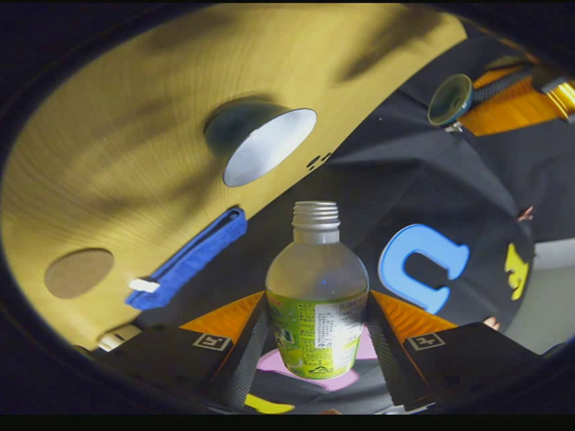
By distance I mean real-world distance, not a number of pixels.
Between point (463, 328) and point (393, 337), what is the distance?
0.112 feet

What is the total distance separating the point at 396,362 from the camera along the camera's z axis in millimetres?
62

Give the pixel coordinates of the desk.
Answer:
(122, 135)

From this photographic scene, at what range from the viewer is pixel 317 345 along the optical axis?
0.10 meters

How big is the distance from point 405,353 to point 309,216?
9.0 centimetres

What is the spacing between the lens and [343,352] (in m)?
0.11

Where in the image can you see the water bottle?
(317, 303)

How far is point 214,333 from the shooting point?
8.8cm

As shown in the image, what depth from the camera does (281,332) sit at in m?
0.12

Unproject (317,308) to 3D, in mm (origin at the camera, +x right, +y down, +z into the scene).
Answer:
(14, 53, 102)

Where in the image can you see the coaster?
(78, 273)

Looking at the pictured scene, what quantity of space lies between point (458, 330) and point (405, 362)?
3.1 centimetres

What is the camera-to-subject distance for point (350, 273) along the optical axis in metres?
0.11

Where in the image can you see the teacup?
(259,142)

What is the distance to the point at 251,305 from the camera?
0.12 m

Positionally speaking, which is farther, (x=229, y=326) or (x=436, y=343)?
(x=229, y=326)

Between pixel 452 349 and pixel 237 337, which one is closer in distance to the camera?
pixel 452 349

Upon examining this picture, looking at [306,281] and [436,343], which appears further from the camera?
[306,281]

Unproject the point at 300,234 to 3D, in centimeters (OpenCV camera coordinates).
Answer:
(0.7, 1.2, 12.2)

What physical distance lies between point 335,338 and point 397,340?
0.04 meters

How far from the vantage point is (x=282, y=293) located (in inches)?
4.34
